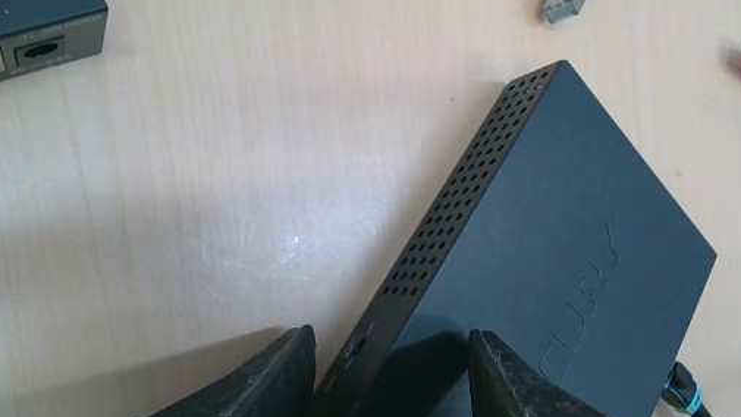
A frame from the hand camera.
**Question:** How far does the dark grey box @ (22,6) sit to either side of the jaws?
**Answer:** Left: 0.062 m.

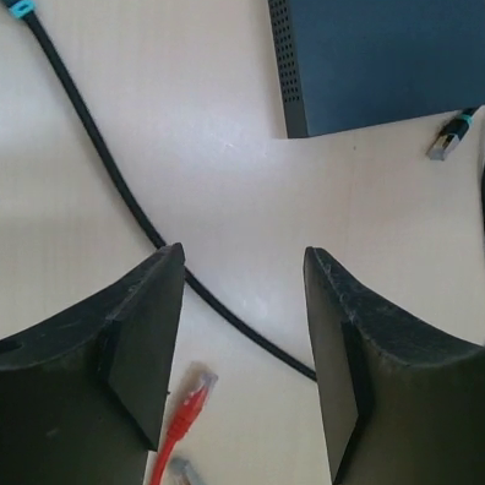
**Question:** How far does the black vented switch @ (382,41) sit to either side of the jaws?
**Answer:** Right: 0.082 m.

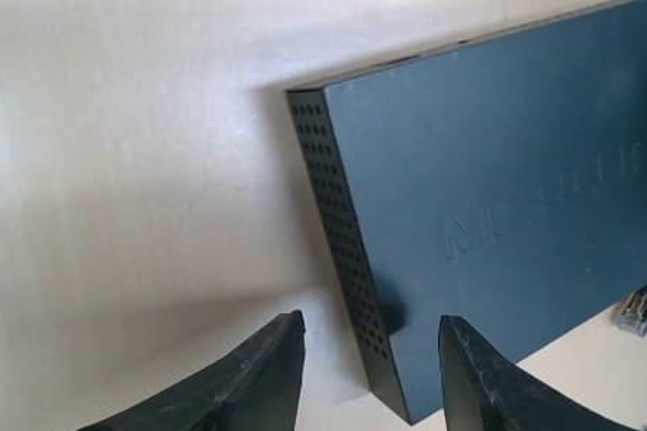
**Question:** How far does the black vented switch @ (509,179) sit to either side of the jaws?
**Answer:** Right: 0.041 m.

